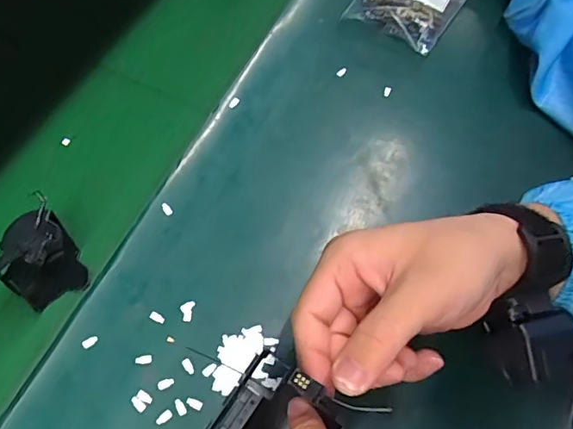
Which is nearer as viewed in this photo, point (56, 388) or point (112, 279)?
point (56, 388)

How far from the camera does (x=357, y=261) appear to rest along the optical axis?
0.28 meters

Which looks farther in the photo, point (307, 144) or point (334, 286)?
point (307, 144)

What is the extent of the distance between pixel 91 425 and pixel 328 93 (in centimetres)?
33.8

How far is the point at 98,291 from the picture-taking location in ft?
1.21

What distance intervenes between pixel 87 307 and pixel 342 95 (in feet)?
0.95

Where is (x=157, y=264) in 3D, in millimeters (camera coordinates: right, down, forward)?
(-98, 38, 383)

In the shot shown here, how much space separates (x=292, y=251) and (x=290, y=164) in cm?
8.2

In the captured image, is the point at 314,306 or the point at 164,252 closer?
the point at 314,306

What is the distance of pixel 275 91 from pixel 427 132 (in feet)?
0.47

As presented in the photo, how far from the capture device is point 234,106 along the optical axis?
45.8cm

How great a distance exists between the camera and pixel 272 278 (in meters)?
0.39

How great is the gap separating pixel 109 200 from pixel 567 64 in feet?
1.38

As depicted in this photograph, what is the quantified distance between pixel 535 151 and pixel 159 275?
0.34 m

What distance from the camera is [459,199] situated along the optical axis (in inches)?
17.39

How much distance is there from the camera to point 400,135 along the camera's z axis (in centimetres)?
46.9

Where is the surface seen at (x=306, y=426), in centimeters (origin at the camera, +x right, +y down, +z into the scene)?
(1.0, 10.5, 25.6)

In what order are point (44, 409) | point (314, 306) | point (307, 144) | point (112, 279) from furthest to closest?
point (307, 144) > point (112, 279) > point (44, 409) > point (314, 306)

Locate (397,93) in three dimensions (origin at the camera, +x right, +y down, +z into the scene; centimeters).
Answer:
(10.2, -11.2, 48.5)

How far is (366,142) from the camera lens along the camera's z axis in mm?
460

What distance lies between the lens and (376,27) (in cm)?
50.9

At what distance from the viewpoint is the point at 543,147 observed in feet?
1.54

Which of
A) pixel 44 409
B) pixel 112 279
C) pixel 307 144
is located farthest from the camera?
pixel 307 144
